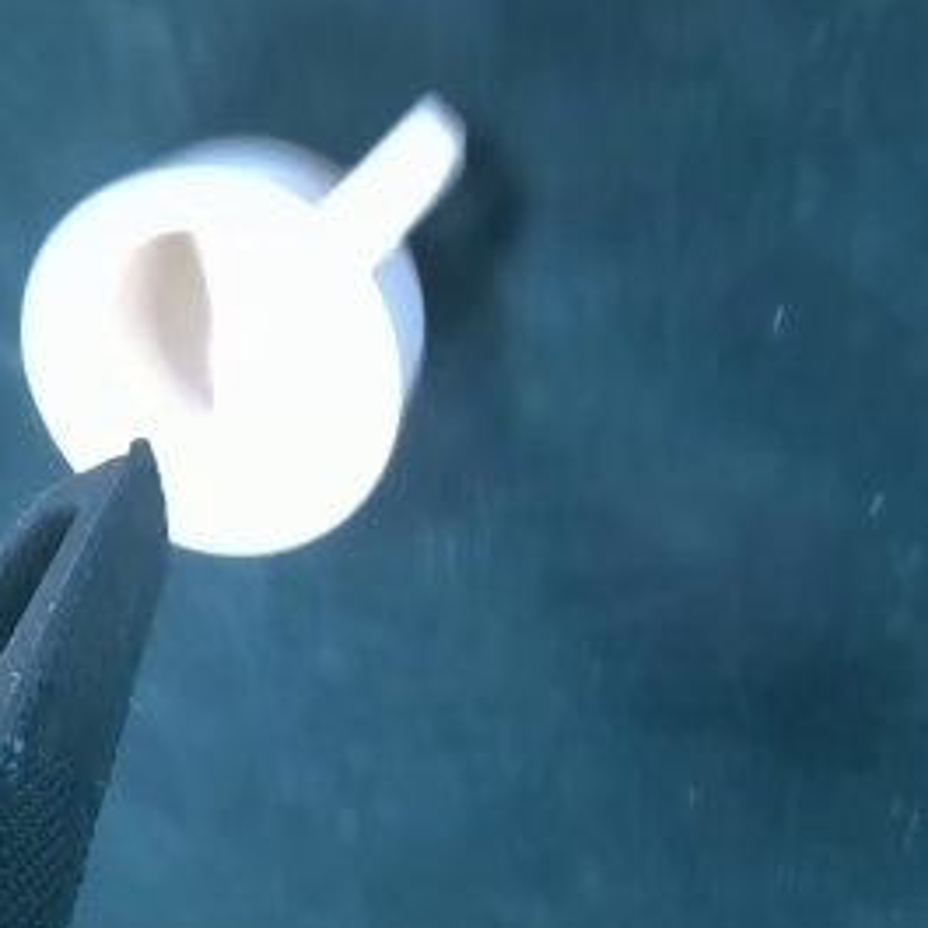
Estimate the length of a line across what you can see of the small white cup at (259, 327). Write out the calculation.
Actual span: about 6.3 cm
Edges: (221, 141), (303, 543)
Apparent span = sqrt((303 - 221)^2 + (543 - 141)^2) = 410 px
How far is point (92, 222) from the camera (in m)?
0.167
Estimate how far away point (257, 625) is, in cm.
22.9
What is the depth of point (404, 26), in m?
0.172
